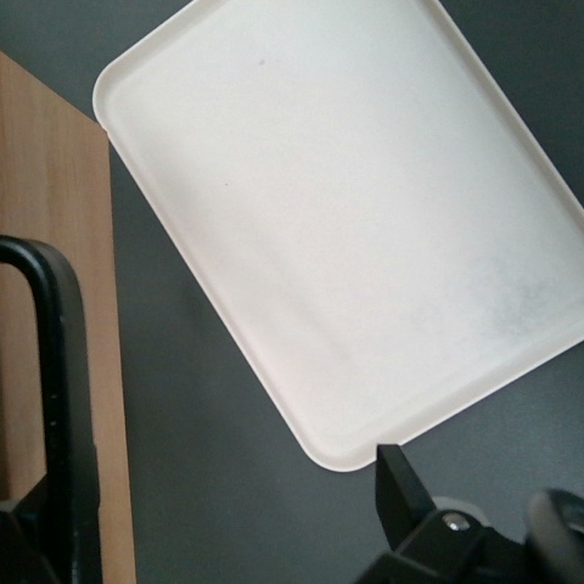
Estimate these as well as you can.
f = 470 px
1. to reach the black metal bar handle @ (x=68, y=517) do the jaws go right?
No.
